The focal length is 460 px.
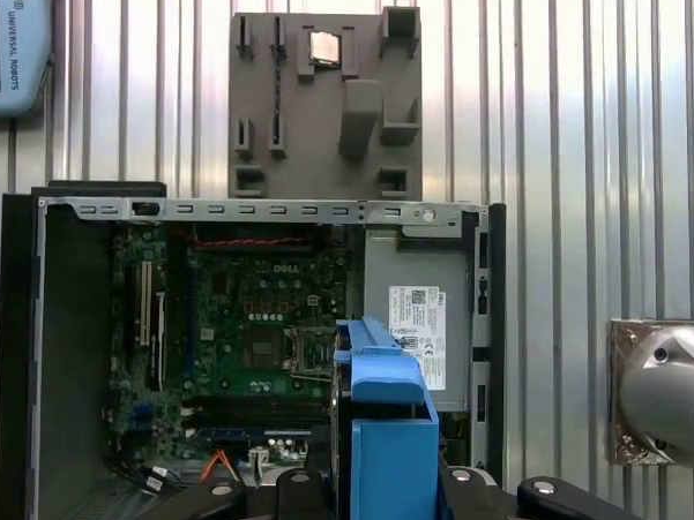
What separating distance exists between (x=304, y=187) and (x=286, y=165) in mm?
30

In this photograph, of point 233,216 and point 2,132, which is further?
point 2,132

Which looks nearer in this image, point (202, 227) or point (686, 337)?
point (202, 227)

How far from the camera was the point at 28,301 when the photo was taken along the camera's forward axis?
31.8 centimetres

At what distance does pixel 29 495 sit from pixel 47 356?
97 millimetres

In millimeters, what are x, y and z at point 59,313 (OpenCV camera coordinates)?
(-223, 41, 350)

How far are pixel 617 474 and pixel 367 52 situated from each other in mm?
546

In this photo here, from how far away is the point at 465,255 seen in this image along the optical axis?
345 mm

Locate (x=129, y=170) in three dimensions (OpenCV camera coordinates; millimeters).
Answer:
(-237, -98, 498)

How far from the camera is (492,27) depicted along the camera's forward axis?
0.523m

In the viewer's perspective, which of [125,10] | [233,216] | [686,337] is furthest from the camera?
[125,10]

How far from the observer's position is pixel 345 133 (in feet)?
1.398

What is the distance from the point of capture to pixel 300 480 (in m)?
0.110

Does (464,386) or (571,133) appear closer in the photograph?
(464,386)

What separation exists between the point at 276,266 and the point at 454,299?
0.677ft

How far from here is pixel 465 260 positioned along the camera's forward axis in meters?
0.346

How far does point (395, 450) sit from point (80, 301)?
375mm

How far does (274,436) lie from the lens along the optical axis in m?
0.454

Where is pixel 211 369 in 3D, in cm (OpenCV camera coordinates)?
(-14.1, 11.4, 47.3)

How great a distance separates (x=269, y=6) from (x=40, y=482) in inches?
19.78

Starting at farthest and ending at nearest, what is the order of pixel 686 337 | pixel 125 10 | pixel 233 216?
pixel 125 10, pixel 686 337, pixel 233 216

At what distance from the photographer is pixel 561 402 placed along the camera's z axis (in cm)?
50.6

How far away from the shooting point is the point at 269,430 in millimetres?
458
